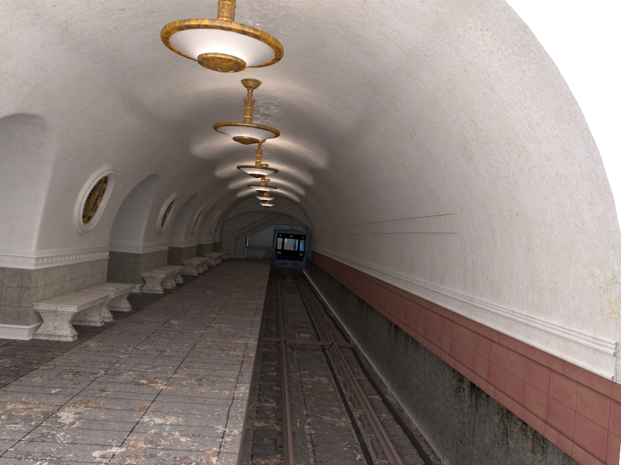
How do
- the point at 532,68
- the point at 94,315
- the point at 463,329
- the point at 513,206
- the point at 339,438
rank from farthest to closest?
the point at 94,315
the point at 339,438
the point at 463,329
the point at 513,206
the point at 532,68

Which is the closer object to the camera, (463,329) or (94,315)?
(463,329)

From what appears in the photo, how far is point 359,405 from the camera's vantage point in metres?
8.87

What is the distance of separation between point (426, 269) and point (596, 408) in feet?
14.4

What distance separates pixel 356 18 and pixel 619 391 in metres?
3.70

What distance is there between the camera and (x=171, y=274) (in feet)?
47.2

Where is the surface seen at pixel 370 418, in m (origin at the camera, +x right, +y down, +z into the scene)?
(0.91, 2.82, 8.13)

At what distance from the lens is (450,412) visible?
6.85m

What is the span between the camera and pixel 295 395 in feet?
30.8

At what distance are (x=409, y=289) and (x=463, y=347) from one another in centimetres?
263

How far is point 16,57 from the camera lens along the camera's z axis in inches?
194

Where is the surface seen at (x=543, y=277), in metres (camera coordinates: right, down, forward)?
(1.95, 0.37, 4.52)

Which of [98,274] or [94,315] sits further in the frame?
[98,274]

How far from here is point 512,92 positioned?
406 cm

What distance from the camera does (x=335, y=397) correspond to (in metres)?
9.83

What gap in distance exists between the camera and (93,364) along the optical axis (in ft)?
21.2

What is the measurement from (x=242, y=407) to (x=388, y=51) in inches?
149

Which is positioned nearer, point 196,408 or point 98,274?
point 196,408

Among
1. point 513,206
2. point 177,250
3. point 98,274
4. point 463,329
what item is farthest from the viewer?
point 177,250

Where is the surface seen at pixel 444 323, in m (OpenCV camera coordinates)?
(1.76, 1.19, 7.08)

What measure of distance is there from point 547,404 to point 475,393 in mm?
1810

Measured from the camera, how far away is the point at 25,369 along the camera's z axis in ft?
19.7

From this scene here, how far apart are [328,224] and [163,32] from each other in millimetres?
17447
